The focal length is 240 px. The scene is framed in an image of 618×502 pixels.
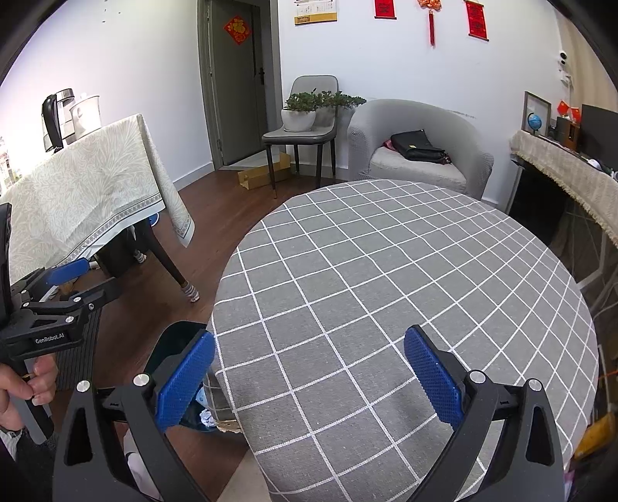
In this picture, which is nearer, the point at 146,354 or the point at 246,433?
the point at 246,433

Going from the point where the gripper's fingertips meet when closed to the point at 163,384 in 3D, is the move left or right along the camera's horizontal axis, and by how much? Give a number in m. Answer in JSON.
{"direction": "left", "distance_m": 0.053}

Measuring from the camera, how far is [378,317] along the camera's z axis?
7.21 inches

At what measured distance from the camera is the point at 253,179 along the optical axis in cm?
167.8

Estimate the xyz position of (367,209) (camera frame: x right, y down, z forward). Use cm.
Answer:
(8.3, -7.0, 31.9)

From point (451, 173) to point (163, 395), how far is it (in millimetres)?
1236

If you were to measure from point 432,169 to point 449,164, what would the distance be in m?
0.200

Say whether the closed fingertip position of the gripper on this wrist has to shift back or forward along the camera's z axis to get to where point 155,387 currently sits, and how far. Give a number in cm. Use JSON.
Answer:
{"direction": "back", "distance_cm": 6.6}

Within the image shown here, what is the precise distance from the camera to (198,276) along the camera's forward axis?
3.256ft

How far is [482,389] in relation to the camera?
55mm

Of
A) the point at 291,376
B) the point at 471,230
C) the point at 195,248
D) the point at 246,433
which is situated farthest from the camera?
the point at 195,248

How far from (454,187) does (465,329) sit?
99.9 centimetres

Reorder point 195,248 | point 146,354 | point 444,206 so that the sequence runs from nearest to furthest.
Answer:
point 444,206 → point 146,354 → point 195,248

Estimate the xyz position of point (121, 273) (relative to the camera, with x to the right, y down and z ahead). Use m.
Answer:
(-1.025, 0.076, 1.000)

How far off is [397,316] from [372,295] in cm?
3.1

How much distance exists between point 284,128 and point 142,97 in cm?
123.2

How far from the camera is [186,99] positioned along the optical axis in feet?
5.146

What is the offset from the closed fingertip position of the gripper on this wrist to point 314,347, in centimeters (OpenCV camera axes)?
(0.3, 2.7, 3.6)

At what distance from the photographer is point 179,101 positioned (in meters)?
1.512

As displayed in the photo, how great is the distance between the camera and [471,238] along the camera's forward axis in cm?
26.4

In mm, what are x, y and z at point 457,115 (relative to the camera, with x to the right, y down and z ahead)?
(897, -873, 1019)

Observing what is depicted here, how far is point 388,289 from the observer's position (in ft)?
0.674

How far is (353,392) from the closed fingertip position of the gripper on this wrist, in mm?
58

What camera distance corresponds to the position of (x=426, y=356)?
87 millimetres

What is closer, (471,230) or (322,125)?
(471,230)

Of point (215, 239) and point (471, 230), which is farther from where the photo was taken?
point (215, 239)

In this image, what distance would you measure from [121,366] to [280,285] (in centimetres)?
87.7
